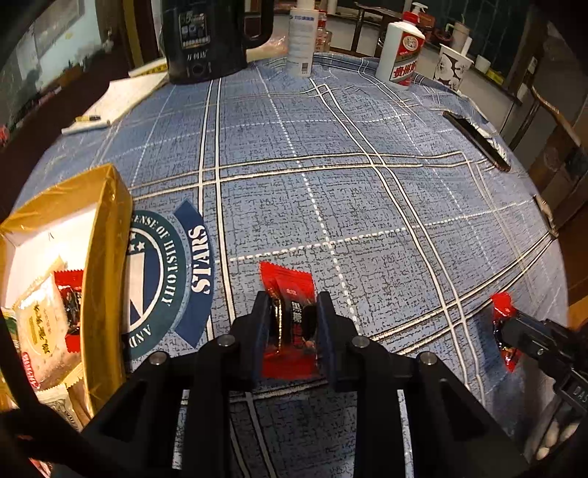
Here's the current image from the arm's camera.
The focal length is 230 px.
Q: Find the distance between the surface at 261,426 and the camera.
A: Roughly 9.2 cm.
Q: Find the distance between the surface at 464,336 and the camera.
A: Roughly 12.0 cm.
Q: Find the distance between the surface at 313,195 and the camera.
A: Roughly 17.3 cm.
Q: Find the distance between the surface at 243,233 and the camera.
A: Roughly 15.2 cm.
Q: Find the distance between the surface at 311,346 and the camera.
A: Roughly 10.6 cm.
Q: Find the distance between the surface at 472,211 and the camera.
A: Roughly 18.5 cm.
